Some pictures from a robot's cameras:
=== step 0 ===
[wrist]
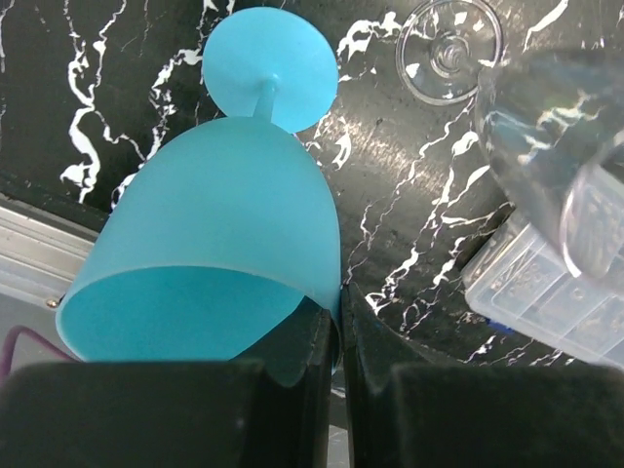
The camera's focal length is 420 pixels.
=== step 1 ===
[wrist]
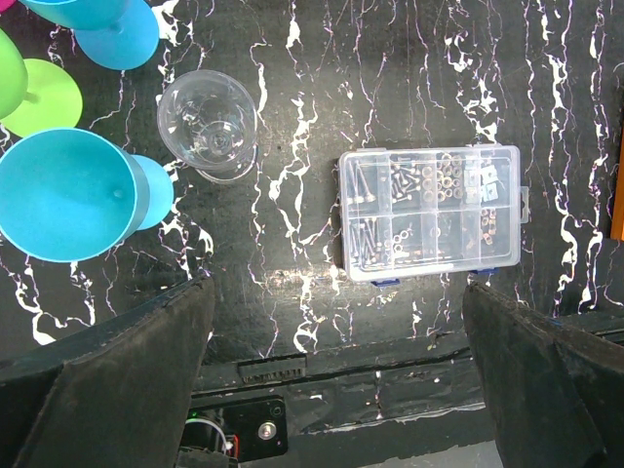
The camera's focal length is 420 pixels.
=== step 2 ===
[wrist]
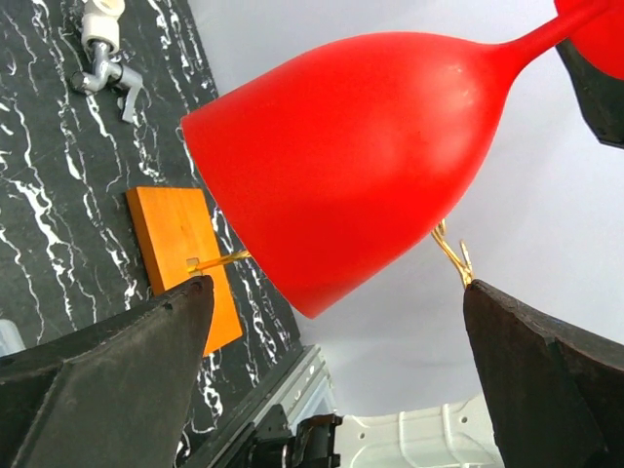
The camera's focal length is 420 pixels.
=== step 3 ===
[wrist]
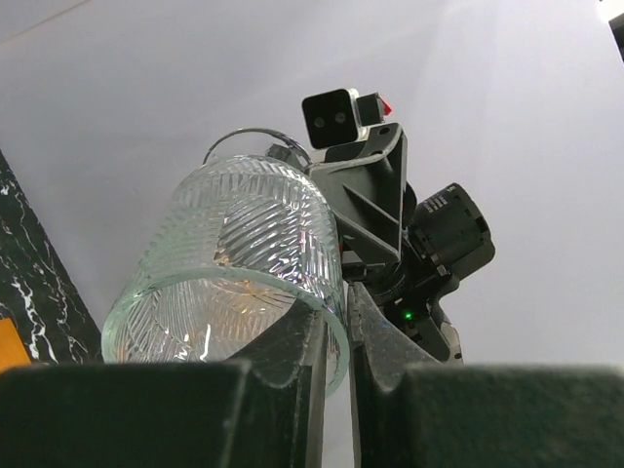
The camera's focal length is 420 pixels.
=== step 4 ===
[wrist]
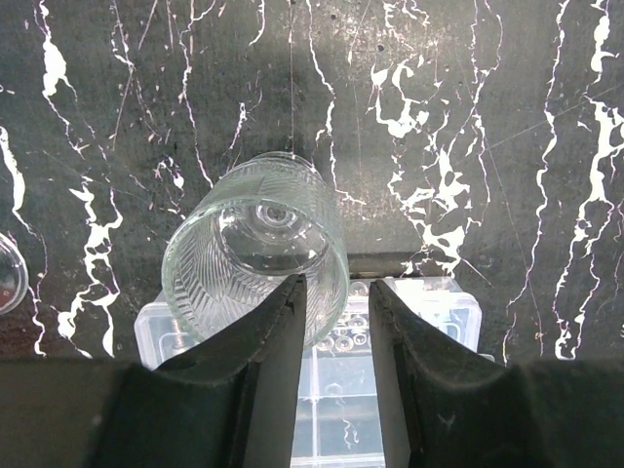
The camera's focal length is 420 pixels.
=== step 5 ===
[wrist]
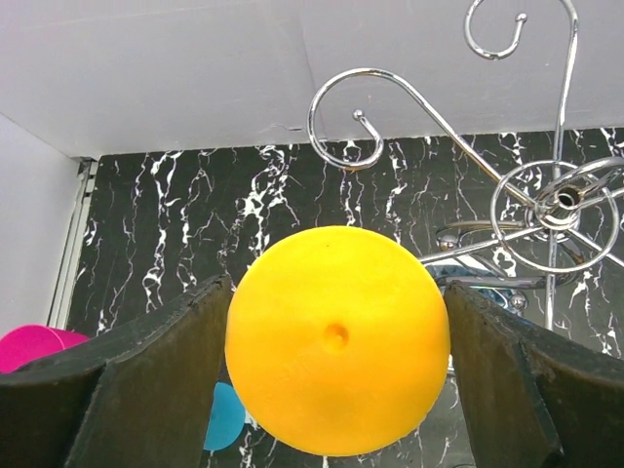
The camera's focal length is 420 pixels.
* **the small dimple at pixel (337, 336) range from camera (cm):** 14.1
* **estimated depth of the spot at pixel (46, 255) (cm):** 63.4
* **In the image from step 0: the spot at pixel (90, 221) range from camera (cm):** 34.8
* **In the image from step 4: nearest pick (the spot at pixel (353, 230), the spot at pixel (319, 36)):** spot at pixel (319, 36)
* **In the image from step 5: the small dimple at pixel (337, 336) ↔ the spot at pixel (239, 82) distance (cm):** 41.8
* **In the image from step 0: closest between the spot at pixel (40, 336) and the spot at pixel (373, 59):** spot at pixel (373, 59)
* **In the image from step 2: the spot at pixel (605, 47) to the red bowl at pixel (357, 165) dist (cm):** 12.5
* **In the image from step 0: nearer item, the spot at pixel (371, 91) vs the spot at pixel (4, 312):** spot at pixel (371, 91)
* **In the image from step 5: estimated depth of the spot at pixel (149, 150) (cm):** 63.9
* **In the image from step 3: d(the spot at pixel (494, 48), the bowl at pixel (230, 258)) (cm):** 67.8
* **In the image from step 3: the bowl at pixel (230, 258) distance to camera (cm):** 11.2
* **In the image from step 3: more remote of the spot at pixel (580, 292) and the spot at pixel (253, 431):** spot at pixel (580, 292)
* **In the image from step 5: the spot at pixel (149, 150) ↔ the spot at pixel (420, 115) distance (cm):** 39.3
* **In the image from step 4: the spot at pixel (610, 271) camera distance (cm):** 28.0
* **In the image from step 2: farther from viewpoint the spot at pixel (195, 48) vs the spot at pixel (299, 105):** spot at pixel (195, 48)
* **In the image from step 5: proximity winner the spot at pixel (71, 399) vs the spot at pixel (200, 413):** spot at pixel (71, 399)
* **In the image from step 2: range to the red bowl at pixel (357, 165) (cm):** 12.4
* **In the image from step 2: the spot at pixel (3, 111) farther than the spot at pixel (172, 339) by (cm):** 28.3
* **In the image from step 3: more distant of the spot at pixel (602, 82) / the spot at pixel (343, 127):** spot at pixel (602, 82)
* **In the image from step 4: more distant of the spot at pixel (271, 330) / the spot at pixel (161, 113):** spot at pixel (161, 113)
